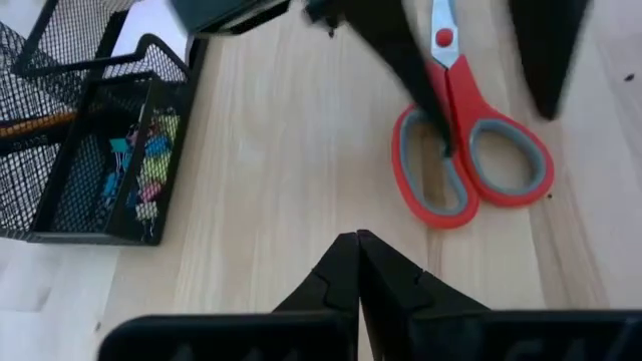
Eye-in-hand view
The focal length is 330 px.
Which of the spot at <89, 144> and the handles at pixel <472, 159> is at the front, depth-wise?
Answer: The handles at pixel <472, 159>.
Of the spot at <325, 17> and the spot at <243, 226>, which has the smaller depth?
Answer: The spot at <325, 17>.
is the camera less than 10 cm away from the spot at <614, 86>
Answer: No.
Report the depth value at the spot at <306, 36>.
Answer: 23.4 cm.
From this vantage point, how far off is the spot at <534, 163>?
Answer: 16.4 cm.
What's the depth to the spot at <36, 67>?
Answer: 22.0 cm.
Estimate the distance that separates the spot at <614, 86> and the handles at pixel <472, 159>.
Answer: 8.6 cm.
